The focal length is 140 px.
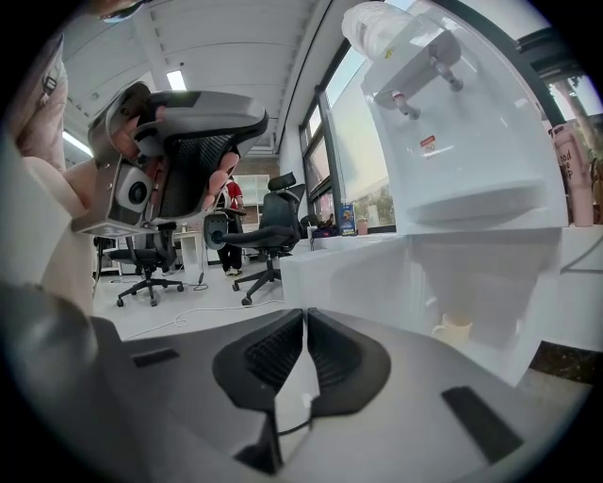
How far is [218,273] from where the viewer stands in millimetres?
1960

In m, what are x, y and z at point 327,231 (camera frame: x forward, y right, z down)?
(1.536, 0.242, -0.077)

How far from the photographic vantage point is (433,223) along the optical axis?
0.19m

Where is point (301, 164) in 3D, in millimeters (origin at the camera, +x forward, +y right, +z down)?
(2380, -58, -1323)

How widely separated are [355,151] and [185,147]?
147.7 centimetres

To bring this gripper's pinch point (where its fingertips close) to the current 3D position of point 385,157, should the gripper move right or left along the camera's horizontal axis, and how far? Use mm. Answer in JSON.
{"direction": "right", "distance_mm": 190}

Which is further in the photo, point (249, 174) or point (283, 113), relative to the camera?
point (249, 174)

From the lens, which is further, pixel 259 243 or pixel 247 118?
pixel 259 243

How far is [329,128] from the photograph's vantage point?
1483mm

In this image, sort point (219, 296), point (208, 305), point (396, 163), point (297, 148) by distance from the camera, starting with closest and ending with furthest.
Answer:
point (396, 163) → point (208, 305) → point (219, 296) → point (297, 148)

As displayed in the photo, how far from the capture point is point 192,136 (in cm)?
8.1

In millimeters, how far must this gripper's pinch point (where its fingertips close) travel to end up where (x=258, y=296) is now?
1036

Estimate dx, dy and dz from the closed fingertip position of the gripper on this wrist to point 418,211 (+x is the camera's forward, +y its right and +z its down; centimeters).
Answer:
(10.6, 20.9, -10.1)

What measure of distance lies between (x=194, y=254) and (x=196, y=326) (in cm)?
179.8

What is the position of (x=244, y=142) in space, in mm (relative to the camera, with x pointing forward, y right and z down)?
(107, -54, -85)

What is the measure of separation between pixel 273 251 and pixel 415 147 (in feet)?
3.66

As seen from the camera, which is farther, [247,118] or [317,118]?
[317,118]

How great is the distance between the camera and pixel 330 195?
184.8cm

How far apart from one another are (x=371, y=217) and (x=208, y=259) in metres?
3.28

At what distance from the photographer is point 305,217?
200.8cm

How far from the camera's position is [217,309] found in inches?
32.04

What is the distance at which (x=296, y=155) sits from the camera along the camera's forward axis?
7.699 ft

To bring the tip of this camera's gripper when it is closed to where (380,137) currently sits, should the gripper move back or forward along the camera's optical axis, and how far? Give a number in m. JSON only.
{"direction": "forward", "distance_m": 0.166}

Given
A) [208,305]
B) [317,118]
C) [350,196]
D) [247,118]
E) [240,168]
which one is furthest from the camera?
[240,168]

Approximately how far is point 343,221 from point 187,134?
1218 millimetres

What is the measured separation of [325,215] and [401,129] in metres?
1.82

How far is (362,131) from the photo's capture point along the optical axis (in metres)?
1.06
